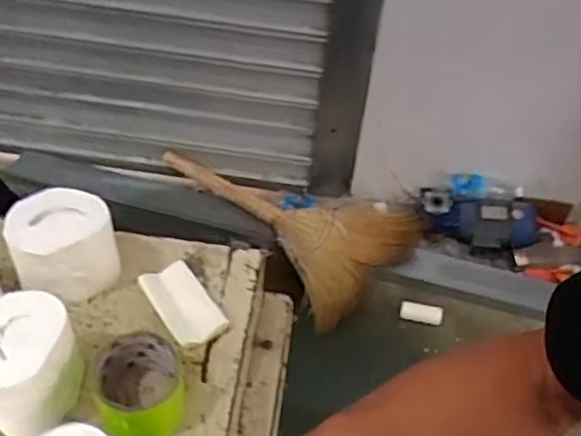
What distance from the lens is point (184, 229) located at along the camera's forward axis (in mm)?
1847

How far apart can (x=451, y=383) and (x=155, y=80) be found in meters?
1.415

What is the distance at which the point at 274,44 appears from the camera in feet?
5.091

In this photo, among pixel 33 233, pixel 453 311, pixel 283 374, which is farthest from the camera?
pixel 453 311

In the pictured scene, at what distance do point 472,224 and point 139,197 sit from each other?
945 mm

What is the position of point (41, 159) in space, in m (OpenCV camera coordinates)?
(-0.686, -0.161, 1.838)

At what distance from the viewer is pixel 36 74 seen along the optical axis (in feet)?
5.517

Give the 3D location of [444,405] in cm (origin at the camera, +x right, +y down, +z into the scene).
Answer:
(9.5, 11.5, 41.3)

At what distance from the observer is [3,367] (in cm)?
59.3

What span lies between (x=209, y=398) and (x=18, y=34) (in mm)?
1182

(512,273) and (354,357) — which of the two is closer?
(354,357)

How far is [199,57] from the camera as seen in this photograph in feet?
5.228

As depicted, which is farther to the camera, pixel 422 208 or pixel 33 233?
pixel 422 208

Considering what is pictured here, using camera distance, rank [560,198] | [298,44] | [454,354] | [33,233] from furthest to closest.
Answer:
[560,198]
[298,44]
[33,233]
[454,354]

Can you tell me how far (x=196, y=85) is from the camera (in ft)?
5.517

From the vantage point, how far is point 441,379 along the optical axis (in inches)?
16.62

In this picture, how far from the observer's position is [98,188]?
1.918m

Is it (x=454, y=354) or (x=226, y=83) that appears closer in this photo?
(x=454, y=354)

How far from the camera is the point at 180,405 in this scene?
0.695 metres

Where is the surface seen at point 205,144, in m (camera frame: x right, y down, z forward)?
(-0.236, -0.205, 1.846)

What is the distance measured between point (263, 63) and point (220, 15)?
19.2cm

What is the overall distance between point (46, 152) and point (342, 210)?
84.8 centimetres
